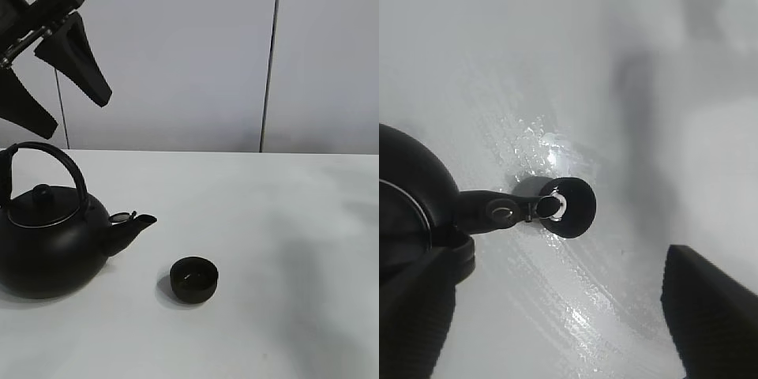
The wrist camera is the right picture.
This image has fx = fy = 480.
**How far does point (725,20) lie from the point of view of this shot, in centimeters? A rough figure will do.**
Looks like 46 centimeters.

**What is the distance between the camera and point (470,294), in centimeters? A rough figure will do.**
Approximately 33 centimeters.

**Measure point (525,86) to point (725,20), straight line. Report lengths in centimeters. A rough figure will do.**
approx 23 centimeters

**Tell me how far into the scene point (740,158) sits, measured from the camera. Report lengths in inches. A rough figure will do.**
19 inches, roughly.

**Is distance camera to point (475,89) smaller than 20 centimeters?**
nope

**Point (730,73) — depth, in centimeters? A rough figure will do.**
I'd estimate 46 centimeters.

